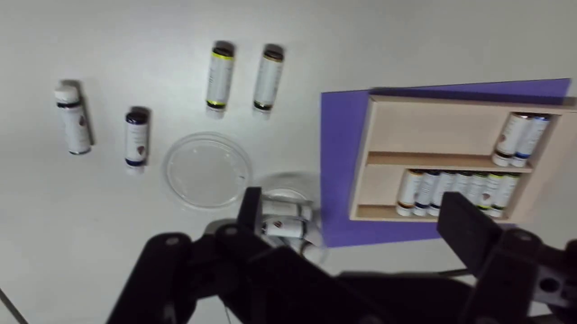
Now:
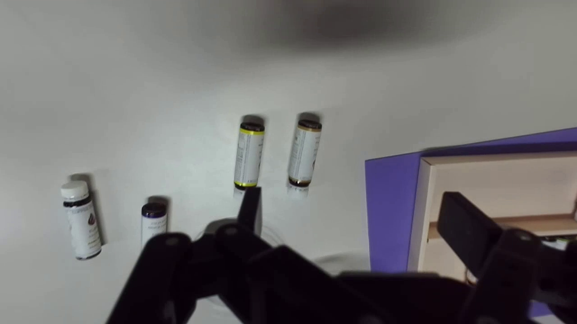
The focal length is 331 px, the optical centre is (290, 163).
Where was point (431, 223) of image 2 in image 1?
[370, 152]
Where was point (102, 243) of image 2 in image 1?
[91, 142]
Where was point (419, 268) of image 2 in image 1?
[358, 186]
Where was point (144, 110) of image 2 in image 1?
[128, 27]
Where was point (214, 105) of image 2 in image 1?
[191, 29]
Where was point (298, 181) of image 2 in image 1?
[262, 104]
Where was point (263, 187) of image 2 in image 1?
[232, 107]
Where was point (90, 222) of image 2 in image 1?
[81, 123]
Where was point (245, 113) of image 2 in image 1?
[218, 39]
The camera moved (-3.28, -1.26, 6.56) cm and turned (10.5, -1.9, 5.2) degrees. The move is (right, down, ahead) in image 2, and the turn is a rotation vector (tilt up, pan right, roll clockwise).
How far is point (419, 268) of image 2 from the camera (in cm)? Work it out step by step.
Match in image 1: (358, 186)
Lens distortion: small
Without the rotation = (358, 186) rotated by (-10.5, 1.9, -5.2) degrees = (376, 242)
Parallax in x = 376 − 419 = -43 px
Pixels from centre = 376 − 290 = 86 px
Depth = (focal length × move right − pixels from centre × move ahead) ÷ parallax = (331 × (-3.28) − 86 × 6.56) ÷ (-43) = (-1085.68 − 564.16) ÷ (-43) = -1649.84 ÷ (-43) = 38.4 cm
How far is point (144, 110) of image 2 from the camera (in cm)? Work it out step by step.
Match in image 1: (128, 27)
Lens distortion: small
Without the rotation = (128, 27) rotated by (-10.5, 1.9, -5.2) degrees = (141, 108)
Parallax in x = 141 − 144 = -3 px, too small to triangulate
Depth ≈ 31.4 cm
